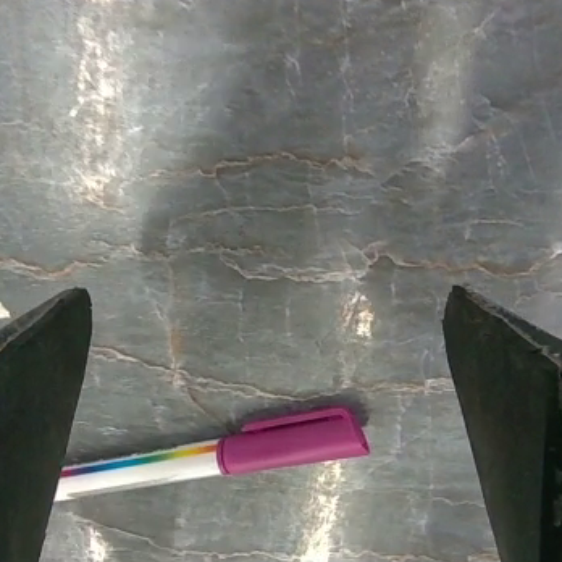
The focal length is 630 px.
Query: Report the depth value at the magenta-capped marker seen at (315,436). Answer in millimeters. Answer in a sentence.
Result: The range from the camera to the magenta-capped marker seen at (315,436) is 181 millimeters.
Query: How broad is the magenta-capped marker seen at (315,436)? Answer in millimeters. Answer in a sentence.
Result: The width of the magenta-capped marker seen at (315,436) is 14 millimeters.
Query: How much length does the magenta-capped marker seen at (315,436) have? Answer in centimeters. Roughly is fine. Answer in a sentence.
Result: The estimate for the length of the magenta-capped marker seen at (315,436) is 4 centimeters.
